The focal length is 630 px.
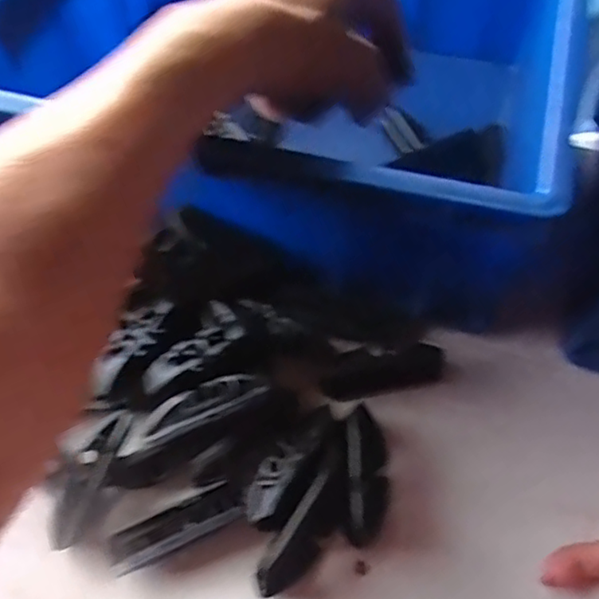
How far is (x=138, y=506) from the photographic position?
329 mm

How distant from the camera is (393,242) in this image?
1.077 ft

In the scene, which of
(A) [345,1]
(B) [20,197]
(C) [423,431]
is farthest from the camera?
(C) [423,431]

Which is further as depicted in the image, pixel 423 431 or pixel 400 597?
pixel 423 431

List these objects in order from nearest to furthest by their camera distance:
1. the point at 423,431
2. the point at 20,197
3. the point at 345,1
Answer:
1. the point at 20,197
2. the point at 345,1
3. the point at 423,431

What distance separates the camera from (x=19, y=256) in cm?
18.9

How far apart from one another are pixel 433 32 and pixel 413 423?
31.5cm

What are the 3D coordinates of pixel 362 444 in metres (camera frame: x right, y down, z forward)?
(0.033, 0.075, 0.324)

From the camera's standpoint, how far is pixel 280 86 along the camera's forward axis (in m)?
0.32

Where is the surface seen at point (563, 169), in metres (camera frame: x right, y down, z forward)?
(0.116, -0.057, 0.275)

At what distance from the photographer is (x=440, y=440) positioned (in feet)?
1.13

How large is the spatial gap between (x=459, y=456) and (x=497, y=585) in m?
0.07

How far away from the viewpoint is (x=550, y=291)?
1.148ft

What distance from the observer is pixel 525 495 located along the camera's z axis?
1.087 feet

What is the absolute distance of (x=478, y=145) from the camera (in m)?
0.40

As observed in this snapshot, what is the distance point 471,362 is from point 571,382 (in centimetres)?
5.7

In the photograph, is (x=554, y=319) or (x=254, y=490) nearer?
(x=254, y=490)

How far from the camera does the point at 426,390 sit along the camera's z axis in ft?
1.17

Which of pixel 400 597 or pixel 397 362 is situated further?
pixel 397 362

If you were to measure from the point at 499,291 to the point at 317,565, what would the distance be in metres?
0.18

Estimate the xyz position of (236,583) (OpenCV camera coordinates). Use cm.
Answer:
(-3.1, 13.9, 30.8)

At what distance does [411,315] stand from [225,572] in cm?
17.2

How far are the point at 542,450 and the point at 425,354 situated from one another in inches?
3.20
